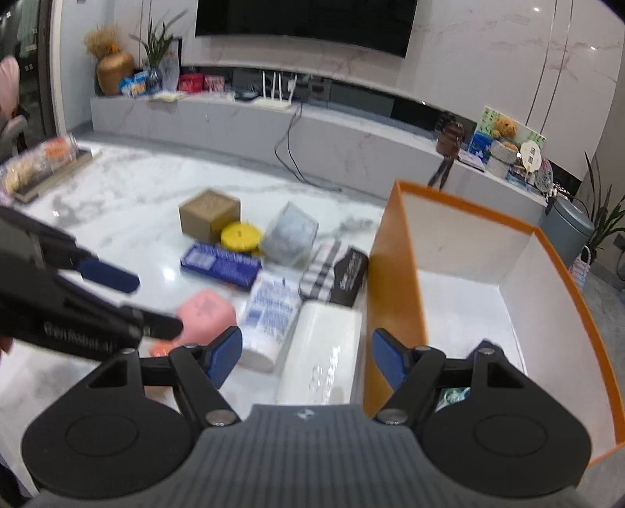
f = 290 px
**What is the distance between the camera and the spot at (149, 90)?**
The camera sees the spot at (149, 90) at a depth of 144.9 centimetres.

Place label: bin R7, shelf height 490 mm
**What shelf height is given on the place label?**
490 mm

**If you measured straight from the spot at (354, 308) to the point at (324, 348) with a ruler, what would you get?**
The segment joining the spot at (354, 308) and the point at (324, 348) has a length of 8.5 centimetres.

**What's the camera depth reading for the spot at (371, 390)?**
From the look of it, the spot at (371, 390) is 21.2 centimetres from the camera.

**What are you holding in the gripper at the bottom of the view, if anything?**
The gripper at the bottom of the view isn't holding anything.

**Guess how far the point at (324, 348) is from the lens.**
The range from the camera to the point at (324, 348) is 23.2 centimetres.

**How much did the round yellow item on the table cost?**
I can't tell its price from the photo.

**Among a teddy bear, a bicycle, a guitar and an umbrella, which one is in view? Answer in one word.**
Bear

